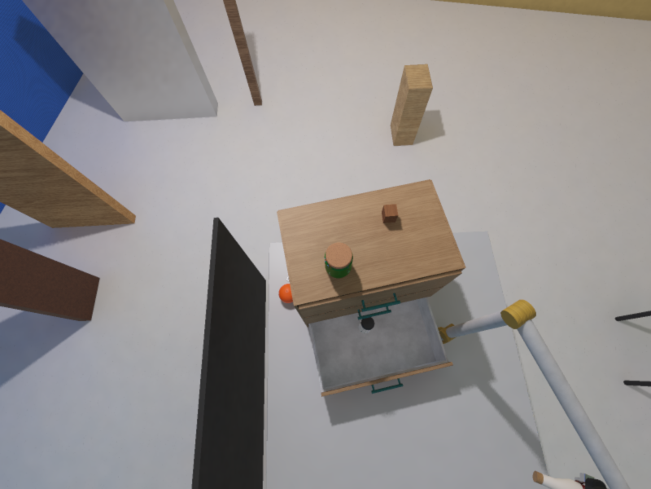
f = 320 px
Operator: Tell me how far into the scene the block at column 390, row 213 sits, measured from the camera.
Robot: 3.2 ft, roughly.
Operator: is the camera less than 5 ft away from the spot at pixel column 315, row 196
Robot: No.
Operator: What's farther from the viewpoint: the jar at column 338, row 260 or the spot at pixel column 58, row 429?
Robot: Looks like the spot at pixel column 58, row 429.
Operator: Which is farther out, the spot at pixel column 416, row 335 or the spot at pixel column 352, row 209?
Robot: My answer is the spot at pixel column 416, row 335.
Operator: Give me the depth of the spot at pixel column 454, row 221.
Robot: 7.7 ft, roughly.
